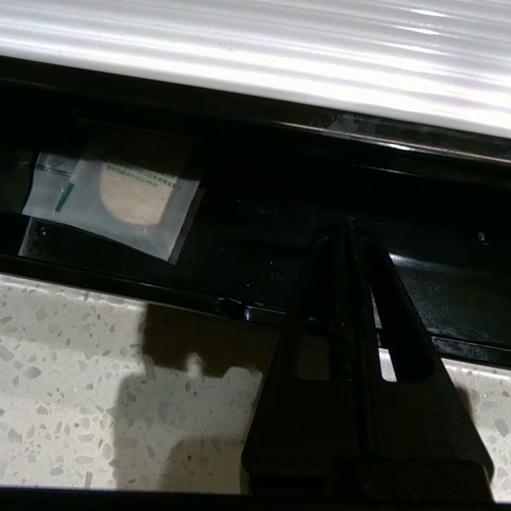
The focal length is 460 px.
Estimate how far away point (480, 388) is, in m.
0.149
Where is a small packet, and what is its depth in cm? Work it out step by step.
Position in the image: (126, 197)
Opposite edges: (77, 163), (192, 205)
Size in the image = √((192 − 77)² + (205 − 163)²) = 122 px
Real size ≈ 3.7 cm
Distance from the camera = focal length × real size / size in the image = 460 × 3.7 / 122 = 14.0 cm
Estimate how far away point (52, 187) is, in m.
0.140
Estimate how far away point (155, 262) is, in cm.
14.7
